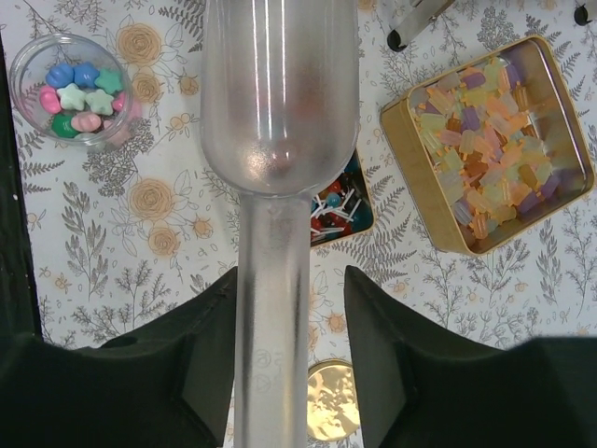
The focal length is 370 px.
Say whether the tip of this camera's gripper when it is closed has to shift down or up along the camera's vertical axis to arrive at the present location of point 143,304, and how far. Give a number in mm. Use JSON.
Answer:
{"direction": "down", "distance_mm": 54}

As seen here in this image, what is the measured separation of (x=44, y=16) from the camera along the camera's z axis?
327 mm

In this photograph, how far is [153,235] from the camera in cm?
35.1

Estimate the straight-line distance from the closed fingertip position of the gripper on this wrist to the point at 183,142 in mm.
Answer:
255

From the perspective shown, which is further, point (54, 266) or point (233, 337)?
point (54, 266)

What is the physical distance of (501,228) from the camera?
16.15 inches

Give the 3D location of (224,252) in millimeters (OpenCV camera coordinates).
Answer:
(-74, 24, 366)

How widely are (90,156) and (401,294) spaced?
346 mm

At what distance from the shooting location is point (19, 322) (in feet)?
1.074

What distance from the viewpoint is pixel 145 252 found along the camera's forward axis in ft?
1.148

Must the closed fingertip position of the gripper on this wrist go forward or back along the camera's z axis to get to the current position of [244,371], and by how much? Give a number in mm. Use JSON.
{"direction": "back", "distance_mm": 32}

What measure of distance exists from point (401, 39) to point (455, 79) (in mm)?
74

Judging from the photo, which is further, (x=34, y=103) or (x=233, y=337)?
(x=34, y=103)

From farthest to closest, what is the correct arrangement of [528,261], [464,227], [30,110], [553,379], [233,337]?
1. [528,261]
2. [464,227]
3. [30,110]
4. [233,337]
5. [553,379]

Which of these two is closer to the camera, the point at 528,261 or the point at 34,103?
the point at 34,103

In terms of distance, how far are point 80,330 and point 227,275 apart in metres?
0.286

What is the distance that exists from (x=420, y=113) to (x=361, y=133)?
0.067 meters

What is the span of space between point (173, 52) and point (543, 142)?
426 mm

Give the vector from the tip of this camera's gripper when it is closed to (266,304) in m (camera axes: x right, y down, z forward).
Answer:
(-0.009, 0.006, -0.031)

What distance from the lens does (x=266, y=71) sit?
0.376 feet

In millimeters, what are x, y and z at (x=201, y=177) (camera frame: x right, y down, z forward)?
(-95, -49, 360)

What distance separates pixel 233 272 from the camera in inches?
5.30

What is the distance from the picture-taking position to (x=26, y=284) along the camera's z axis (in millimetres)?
328

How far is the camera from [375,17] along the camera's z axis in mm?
396

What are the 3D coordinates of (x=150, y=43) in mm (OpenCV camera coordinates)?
(-142, -176, 347)

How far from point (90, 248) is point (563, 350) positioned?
0.376 metres

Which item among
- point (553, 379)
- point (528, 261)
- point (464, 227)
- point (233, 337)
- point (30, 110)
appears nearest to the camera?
point (553, 379)
